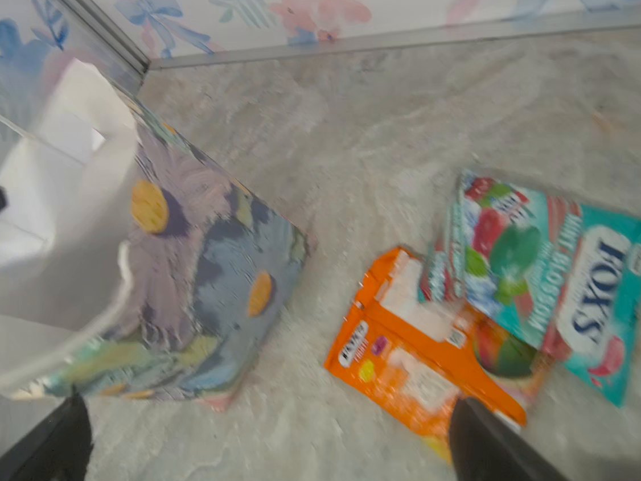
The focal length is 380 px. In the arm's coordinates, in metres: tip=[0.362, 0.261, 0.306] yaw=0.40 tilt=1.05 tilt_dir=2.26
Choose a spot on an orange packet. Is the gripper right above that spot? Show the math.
Orange packet: at (416, 361)
Going straight down, the gripper lands at: (421, 427)
Gap right in the image ≈ 0.005 m
Gap up in the image ≈ 0.043 m
Image right, in the arm's axes = (cos(yaw), sin(yaw)) = (cos(0.40), sin(0.40)) = (0.921, 0.389)
Image up, in the arm's axes = (-sin(yaw), cos(yaw)) = (-0.389, 0.921)
Move = gap right * image right + gap up * image up = 0.005 * (0.921, 0.389) + 0.043 * (-0.389, 0.921) = (-0.012, 0.042) m
Target = tip + move = (0.362, 0.261) + (-0.012, 0.042) = (0.350, 0.303) m
Distance to move = sqrt((-0.012)^2 + 0.042^2) = 0.044 m
Lined up (within 0.02 m)? 0.044 >= 0.02, so no
